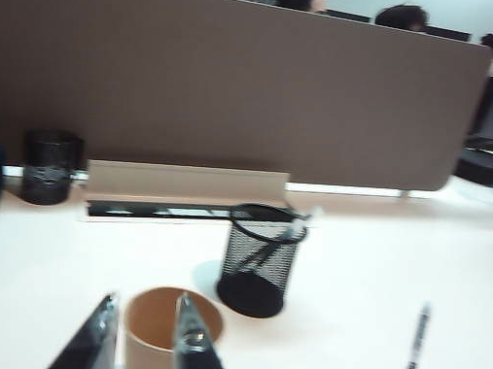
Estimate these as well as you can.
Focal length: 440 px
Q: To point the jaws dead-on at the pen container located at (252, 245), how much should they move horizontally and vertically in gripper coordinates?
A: right by 0.073 metres, then down by 0.249 metres
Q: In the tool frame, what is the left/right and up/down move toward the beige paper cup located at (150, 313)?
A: left by 0.024 metres, then down by 0.213 metres
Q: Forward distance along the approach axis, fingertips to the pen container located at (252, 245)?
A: about 0.292 metres
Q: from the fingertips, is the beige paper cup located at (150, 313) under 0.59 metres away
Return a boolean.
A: true
